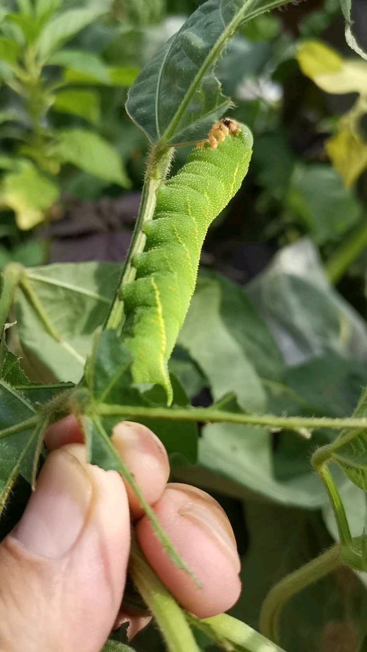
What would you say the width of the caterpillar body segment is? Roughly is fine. I'd estimate 1cm.
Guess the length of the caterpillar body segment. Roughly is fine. It measures roughly 4cm.
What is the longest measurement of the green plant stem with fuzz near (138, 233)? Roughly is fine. 3cm, roughly.
